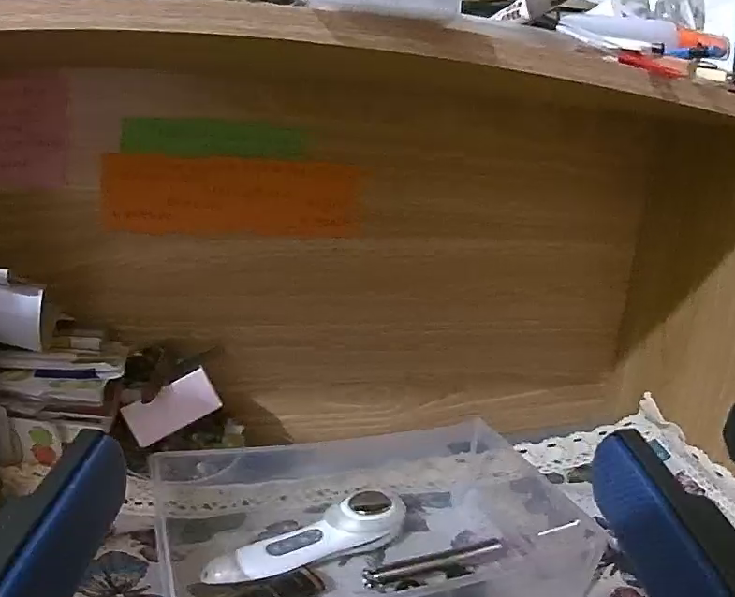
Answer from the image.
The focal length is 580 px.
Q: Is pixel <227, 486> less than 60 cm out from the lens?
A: yes
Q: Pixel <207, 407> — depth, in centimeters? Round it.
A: 41 cm from the camera.
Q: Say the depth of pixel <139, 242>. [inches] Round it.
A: Depth: 17 in.
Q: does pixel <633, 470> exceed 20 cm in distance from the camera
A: no
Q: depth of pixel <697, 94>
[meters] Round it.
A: 0.29 m or so.
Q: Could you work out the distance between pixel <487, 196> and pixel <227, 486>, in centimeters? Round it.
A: My estimate is 33 cm.
